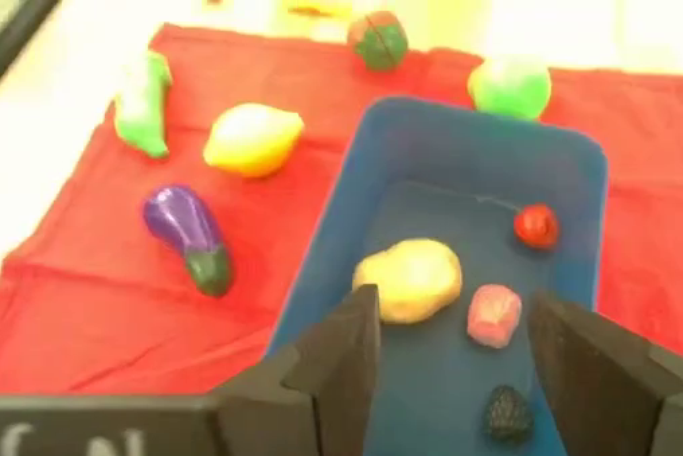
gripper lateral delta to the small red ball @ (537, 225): 0.066 meters to the right
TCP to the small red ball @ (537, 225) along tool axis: 0.143 meters
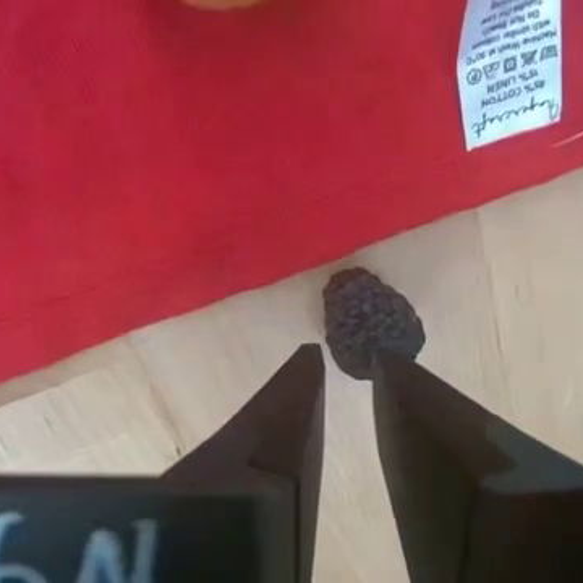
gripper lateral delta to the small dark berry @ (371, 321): 0.006 meters to the right
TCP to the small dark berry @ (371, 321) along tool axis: 0.017 meters
